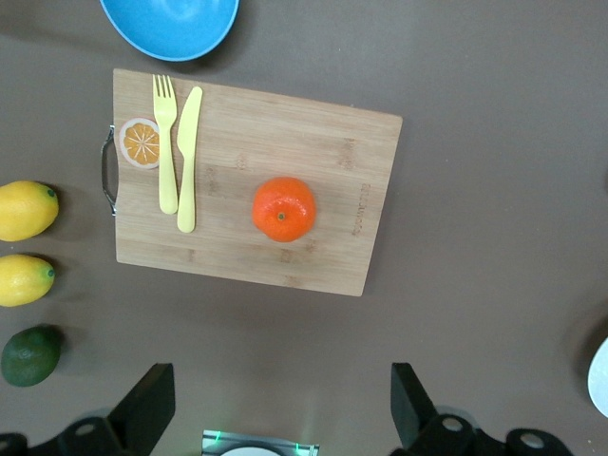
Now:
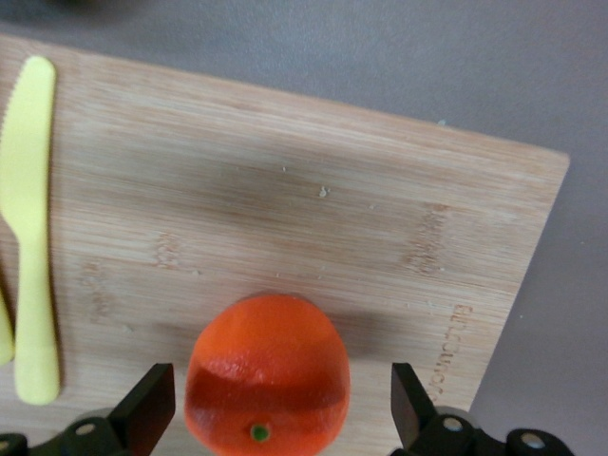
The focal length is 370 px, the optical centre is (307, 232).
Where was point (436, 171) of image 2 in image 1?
[348, 125]
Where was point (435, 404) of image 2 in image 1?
[358, 234]
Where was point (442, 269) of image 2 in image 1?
[354, 167]
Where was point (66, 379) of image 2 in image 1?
[196, 222]
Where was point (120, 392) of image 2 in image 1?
[219, 229]
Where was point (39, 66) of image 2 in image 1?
[197, 90]
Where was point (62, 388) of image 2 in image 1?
[194, 226]
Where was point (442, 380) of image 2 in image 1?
[361, 221]
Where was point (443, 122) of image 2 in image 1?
[352, 105]
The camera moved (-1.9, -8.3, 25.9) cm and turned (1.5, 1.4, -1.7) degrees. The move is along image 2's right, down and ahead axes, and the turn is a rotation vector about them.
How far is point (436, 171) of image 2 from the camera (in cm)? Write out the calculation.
Same point in image 1: (348, 125)
Lens distortion: small
Without the rotation = (348, 125) rotated by (-1.5, -1.4, 1.7) degrees = (342, 137)
Parallax in x = 342 - 436 = -94 px
Pixels from centre = 342 - 307 = 35 px
Depth = (focal length * move right - pixels from centre * move ahead) / parallax = (370 * (-1.9) - 35 * 25.9) / (-94) = (-703 - 906.5) / (-94) = -1609.5 / (-94) = 17.1 cm
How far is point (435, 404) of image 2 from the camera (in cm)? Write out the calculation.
Same point in image 1: (358, 234)
Lens distortion: small
Without the rotation = (358, 234) rotated by (-1.5, -1.4, 1.7) degrees = (349, 245)
Parallax in y = 245 - 404 = -159 px
Pixels from centre = 245 - 232 = 13 px
Depth = (focal length * move down - pixels from centre * move ahead) / parallax = (370 * (-8.3) - 13 * 25.9) / (-159) = (-3071 - 336.7) / (-159) = -3407.7 / (-159) = 21.4 cm
